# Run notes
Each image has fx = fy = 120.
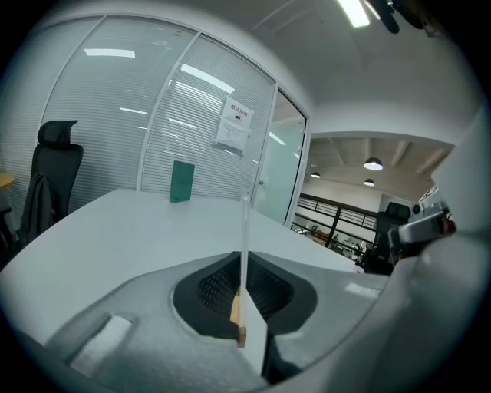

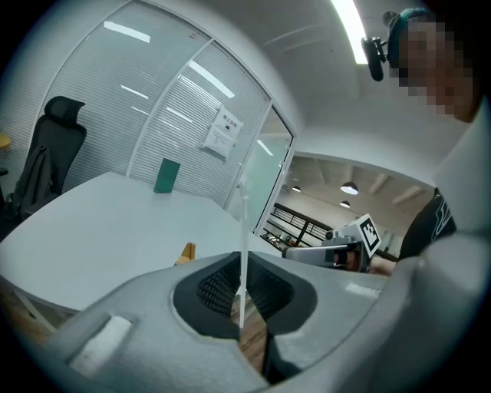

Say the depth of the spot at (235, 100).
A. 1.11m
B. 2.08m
A. 1.11m
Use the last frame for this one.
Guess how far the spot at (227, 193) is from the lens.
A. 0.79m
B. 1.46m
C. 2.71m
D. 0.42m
B. 1.46m
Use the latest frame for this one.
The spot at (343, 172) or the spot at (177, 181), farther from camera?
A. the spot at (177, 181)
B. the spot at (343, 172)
B. the spot at (343, 172)
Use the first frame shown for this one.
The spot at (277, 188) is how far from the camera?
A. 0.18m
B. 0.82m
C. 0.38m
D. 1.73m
D. 1.73m
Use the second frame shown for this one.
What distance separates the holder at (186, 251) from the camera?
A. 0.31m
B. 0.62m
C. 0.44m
A. 0.31m
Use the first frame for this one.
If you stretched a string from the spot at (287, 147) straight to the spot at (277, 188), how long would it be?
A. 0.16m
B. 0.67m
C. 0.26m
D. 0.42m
B. 0.67m
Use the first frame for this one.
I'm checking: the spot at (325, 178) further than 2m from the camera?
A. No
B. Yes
B. Yes
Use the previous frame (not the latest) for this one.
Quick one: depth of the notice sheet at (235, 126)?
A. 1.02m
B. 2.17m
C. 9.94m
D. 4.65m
A. 1.02m
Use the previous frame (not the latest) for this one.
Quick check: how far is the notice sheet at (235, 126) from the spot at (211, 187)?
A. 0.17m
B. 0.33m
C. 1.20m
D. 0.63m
D. 0.63m
